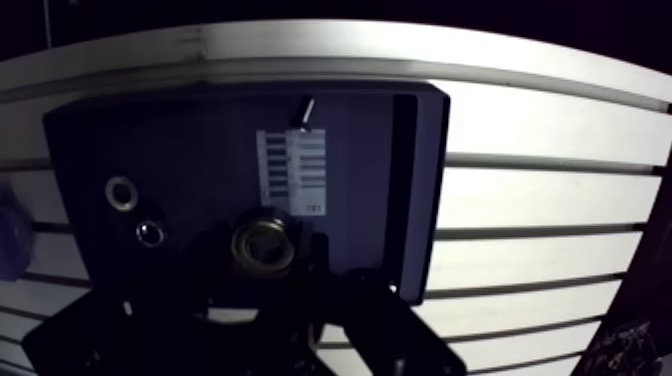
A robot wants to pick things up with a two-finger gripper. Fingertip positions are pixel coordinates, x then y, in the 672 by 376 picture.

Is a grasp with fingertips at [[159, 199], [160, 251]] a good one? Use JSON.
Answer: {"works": true}

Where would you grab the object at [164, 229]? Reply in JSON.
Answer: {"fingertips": [[129, 204], [184, 247]]}

